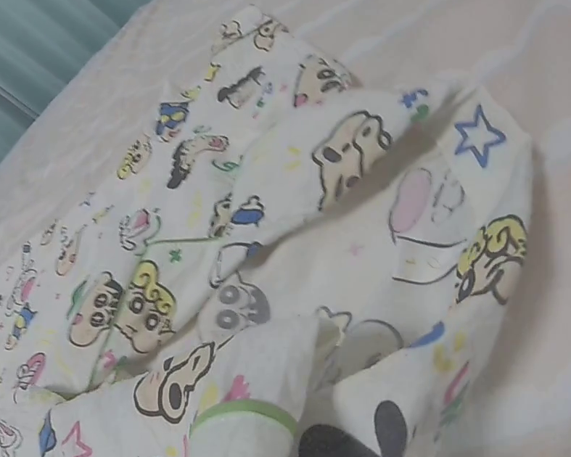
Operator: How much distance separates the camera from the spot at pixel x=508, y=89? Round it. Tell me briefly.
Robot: The range from the camera to the spot at pixel x=508, y=89 is 16 cm.
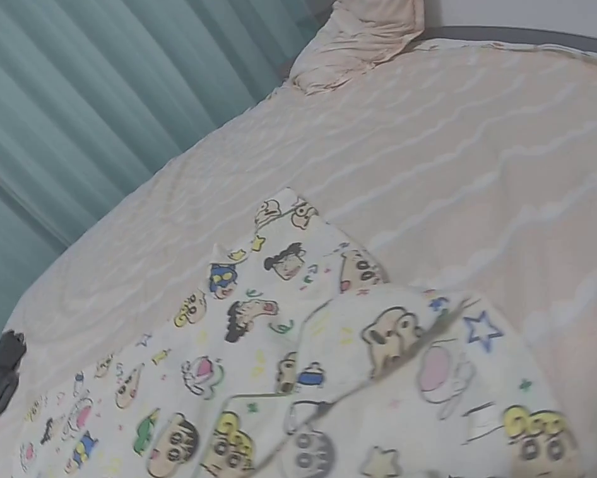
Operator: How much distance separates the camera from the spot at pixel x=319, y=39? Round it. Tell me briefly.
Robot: The range from the camera to the spot at pixel x=319, y=39 is 102 cm.
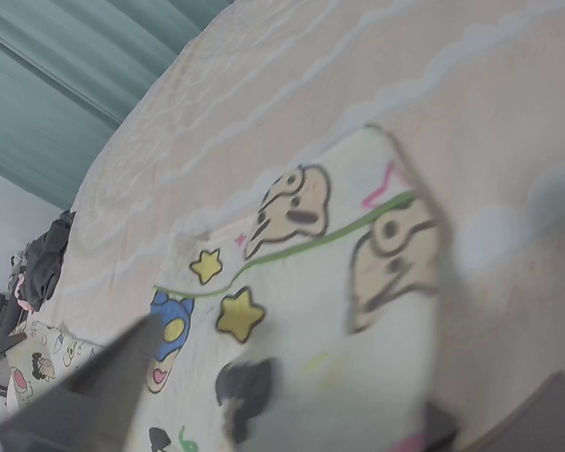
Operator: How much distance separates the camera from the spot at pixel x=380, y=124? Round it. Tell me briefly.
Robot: The range from the camera to the spot at pixel x=380, y=124 is 11 cm.
